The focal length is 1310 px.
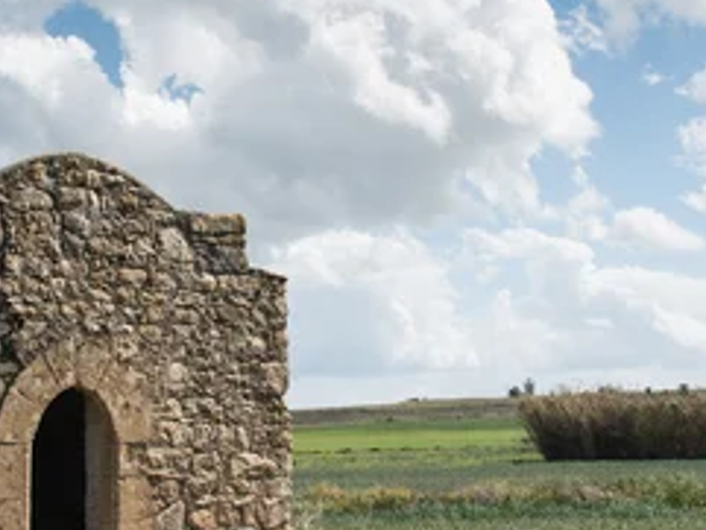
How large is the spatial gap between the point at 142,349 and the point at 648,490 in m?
22.4

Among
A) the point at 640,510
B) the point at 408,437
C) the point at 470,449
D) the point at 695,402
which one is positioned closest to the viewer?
the point at 640,510

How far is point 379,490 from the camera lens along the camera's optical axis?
34995mm

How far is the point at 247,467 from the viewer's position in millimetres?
14827

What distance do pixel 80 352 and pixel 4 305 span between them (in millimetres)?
978

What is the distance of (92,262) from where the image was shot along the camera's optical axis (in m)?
13.9

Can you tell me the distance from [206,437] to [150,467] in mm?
771

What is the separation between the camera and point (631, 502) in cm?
3169

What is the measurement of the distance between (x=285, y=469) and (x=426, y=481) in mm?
25493

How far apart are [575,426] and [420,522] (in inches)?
1028

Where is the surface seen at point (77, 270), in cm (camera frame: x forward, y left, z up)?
(1377, 291, -6)

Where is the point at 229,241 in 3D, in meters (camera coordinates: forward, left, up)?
(15.09, 1.43, 0.27)

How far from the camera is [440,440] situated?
71760 millimetres

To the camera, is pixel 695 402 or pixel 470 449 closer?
pixel 695 402

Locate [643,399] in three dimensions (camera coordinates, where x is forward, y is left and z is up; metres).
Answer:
(51.48, -11.32, -5.26)

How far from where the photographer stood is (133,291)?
14.2 meters

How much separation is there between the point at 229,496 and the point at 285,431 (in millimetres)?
1008

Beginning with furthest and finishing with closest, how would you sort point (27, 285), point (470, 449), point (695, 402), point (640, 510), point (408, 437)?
point (408, 437) > point (470, 449) > point (695, 402) > point (640, 510) > point (27, 285)

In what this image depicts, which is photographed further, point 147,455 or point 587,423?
point 587,423

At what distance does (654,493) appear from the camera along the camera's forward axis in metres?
33.2

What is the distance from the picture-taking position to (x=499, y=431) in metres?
79.2

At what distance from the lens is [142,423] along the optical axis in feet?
46.1

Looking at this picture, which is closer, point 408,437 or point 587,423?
point 587,423
